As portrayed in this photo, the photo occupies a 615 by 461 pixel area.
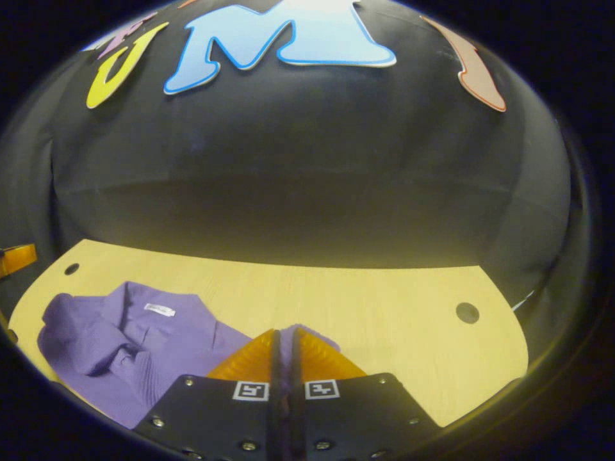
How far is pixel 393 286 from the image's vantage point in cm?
32.2

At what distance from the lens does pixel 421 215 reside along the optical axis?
1.002 ft

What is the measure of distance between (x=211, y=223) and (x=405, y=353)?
0.384m

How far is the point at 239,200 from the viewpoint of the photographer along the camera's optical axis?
0.310 metres

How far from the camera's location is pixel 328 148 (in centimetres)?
26.0

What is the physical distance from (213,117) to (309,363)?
340mm

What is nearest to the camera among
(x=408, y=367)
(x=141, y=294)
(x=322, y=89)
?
(x=408, y=367)

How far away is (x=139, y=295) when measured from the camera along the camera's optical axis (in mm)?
235

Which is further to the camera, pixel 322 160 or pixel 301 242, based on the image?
pixel 301 242

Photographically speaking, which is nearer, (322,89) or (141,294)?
(322,89)

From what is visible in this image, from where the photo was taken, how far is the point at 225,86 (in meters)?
0.211

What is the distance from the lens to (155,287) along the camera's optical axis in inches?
11.06

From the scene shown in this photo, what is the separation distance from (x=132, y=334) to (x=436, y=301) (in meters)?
0.479

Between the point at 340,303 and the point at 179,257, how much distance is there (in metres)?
0.336

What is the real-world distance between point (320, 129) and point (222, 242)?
0.275 m

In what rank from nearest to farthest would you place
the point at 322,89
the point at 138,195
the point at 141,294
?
the point at 322,89
the point at 141,294
the point at 138,195

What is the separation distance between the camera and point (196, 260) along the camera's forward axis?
0.368 meters

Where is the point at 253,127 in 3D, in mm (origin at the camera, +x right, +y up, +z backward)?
(-71, 164, -248)

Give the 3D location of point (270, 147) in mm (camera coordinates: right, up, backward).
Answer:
(-49, 132, -263)

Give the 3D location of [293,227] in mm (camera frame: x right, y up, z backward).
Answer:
(-22, 5, -331)

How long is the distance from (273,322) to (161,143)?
1.234ft

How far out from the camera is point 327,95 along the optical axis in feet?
0.714

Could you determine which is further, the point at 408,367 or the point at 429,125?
the point at 429,125
